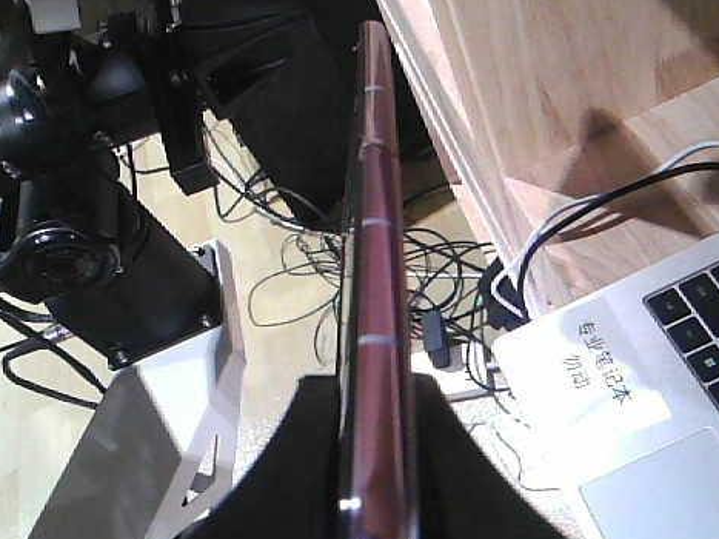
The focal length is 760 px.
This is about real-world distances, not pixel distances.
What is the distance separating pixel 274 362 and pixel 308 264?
0.221 meters

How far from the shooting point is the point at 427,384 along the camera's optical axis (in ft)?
0.373

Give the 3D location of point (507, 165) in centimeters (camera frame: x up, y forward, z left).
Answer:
(6.9, 50.5, -9.9)

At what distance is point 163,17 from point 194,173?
9.4 cm

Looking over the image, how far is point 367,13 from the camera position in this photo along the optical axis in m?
1.278

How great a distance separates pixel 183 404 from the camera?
52.7 centimetres

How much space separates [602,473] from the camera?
1.240 ft

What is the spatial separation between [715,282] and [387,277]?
35.7 cm

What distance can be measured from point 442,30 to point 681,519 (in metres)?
0.288

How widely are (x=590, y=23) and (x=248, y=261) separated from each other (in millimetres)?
1216

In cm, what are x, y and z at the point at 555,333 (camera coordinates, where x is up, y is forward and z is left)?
(-3.6, 43.0, -11.0)

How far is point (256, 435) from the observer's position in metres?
1.344

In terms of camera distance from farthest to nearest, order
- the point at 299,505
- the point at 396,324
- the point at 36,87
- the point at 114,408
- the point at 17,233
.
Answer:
1. the point at 114,408
2. the point at 17,233
3. the point at 36,87
4. the point at 396,324
5. the point at 299,505

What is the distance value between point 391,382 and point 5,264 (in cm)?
40.5

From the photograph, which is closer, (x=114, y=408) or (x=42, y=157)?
(x=42, y=157)

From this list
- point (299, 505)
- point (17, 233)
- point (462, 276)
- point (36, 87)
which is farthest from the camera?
point (462, 276)

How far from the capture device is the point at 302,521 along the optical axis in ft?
0.258

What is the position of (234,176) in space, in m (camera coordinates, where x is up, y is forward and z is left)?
(0.215, 1.753, 0.287)

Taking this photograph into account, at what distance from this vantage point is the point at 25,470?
1475 millimetres

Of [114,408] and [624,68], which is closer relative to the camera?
[624,68]

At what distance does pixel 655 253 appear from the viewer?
0.452 metres

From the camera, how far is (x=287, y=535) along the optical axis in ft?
0.248

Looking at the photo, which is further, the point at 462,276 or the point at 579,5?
the point at 462,276
